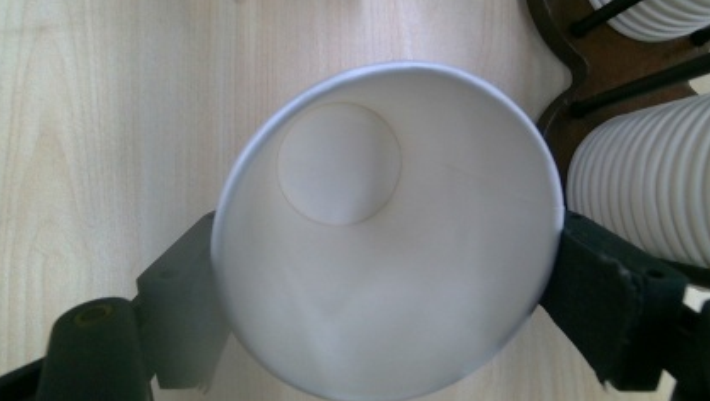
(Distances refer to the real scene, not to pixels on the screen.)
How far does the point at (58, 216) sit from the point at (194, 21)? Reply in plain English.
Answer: Approximately 4.0 inches.
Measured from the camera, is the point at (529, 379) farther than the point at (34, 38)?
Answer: yes
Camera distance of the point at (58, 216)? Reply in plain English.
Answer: Depth: 6.1 inches.
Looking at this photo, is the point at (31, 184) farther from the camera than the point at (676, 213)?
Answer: yes
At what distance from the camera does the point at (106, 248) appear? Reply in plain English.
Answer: That's 6.2 inches.
